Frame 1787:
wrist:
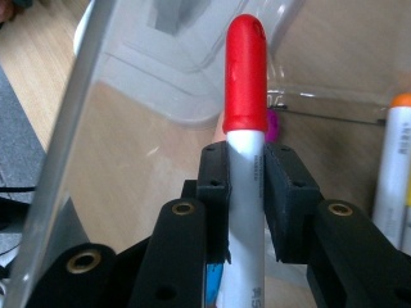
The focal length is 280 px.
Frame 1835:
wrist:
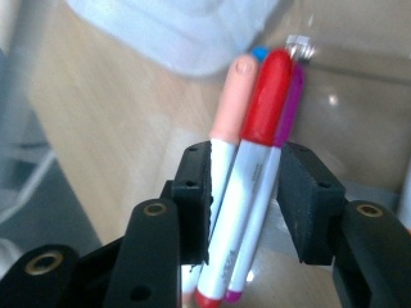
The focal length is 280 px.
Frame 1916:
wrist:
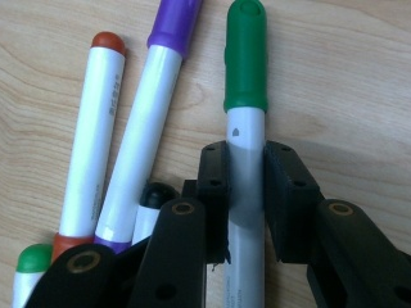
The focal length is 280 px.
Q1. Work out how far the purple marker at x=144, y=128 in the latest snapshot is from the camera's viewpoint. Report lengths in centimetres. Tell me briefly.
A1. 11.4 cm, roughly.

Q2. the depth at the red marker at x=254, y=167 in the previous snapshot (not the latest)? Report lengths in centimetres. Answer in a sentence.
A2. The red marker at x=254, y=167 in the previous snapshot (not the latest) sits about 14.3 cm away.

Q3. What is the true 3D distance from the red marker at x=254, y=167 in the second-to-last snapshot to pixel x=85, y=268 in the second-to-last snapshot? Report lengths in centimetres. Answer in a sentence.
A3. It comes to 9.8 cm.

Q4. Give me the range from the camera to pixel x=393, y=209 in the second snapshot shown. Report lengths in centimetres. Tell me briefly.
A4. Roughly 14.5 cm from the viewpoint.

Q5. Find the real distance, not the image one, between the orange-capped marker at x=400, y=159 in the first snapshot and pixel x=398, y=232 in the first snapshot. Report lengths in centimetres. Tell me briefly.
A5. About 4.0 cm apart.

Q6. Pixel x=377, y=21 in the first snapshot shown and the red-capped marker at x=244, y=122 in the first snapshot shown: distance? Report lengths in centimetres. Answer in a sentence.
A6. The distance is about 15.6 cm.

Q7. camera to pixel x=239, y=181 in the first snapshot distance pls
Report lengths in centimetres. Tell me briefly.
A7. Looks like 9.5 cm.

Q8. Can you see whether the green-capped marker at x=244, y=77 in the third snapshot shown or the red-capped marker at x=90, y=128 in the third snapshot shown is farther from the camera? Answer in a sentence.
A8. My answer is the red-capped marker.

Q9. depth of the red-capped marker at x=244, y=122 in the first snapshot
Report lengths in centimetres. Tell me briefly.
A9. Maybe 9.7 cm.

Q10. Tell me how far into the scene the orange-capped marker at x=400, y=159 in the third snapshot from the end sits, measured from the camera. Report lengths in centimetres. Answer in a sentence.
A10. It's about 14.9 cm away.

